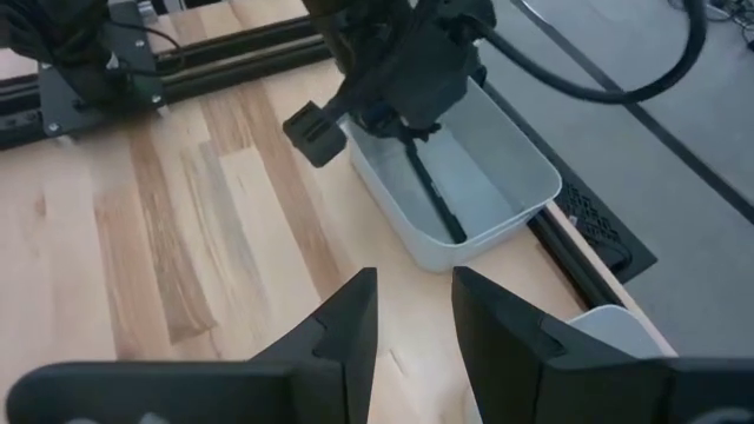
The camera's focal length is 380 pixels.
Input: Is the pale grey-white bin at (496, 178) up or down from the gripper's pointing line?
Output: down
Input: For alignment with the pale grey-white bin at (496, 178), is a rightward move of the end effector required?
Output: yes
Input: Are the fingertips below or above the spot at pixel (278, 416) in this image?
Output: above
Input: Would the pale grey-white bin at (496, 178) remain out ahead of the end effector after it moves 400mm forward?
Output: no
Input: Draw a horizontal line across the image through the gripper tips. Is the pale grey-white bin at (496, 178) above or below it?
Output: above
